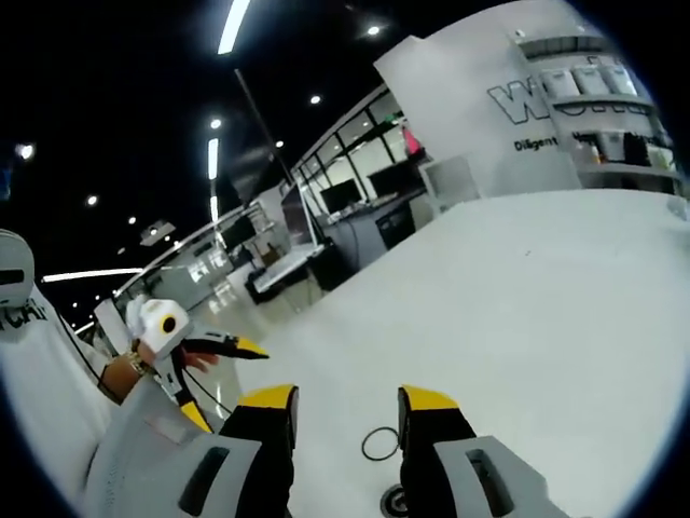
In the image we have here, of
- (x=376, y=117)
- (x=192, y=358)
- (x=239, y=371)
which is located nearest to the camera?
(x=192, y=358)

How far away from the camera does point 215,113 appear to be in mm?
1892

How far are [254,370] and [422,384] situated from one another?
0.365 m

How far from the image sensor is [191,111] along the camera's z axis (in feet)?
5.370

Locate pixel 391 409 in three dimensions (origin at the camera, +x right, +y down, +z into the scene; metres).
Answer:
(0.053, 0.161, 0.238)

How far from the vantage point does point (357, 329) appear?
437 millimetres

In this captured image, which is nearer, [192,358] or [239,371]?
[192,358]

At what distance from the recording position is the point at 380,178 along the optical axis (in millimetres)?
3380

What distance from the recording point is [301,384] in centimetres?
35.0

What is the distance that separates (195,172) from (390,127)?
323.2cm

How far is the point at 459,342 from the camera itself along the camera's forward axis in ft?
0.937

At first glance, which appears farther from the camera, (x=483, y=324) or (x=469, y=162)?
(x=469, y=162)

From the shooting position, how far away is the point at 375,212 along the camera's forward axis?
2.115m

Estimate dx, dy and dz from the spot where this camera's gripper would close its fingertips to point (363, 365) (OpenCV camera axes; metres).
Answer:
(0.021, 0.078, 0.211)

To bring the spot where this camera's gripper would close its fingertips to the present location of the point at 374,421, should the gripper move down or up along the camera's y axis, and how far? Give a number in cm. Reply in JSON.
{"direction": "down", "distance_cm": 11.2}

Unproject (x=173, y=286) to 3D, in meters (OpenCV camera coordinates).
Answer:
(-3.906, 0.238, 4.012)

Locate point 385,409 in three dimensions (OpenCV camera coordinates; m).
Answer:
(0.046, 0.164, 0.243)

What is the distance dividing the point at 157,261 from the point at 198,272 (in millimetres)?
1094

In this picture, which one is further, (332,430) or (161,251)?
(161,251)

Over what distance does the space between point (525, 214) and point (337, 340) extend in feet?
2.230

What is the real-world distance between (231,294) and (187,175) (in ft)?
8.538

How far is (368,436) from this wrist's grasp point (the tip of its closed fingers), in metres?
0.154

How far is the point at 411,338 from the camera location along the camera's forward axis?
0.345 meters

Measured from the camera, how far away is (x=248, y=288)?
12.511ft

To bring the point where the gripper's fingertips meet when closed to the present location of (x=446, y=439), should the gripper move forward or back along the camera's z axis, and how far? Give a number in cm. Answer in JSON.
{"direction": "back", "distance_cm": 6.8}

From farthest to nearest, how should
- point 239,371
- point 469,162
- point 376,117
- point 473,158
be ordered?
point 376,117
point 473,158
point 469,162
point 239,371

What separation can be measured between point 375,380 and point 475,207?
869 millimetres
